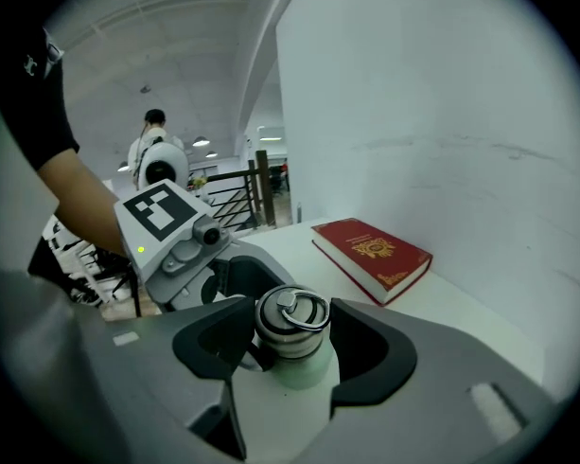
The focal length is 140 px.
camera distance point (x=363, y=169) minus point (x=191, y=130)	-114.4 inches.
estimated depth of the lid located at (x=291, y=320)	3.2 inches.
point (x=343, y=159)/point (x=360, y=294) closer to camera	Point (x=360, y=294).
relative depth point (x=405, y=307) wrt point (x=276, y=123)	-132.5 inches.
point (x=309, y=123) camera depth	21.5 inches.
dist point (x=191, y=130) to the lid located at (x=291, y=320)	212.3 inches.
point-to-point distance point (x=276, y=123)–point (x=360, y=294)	184.9 inches.
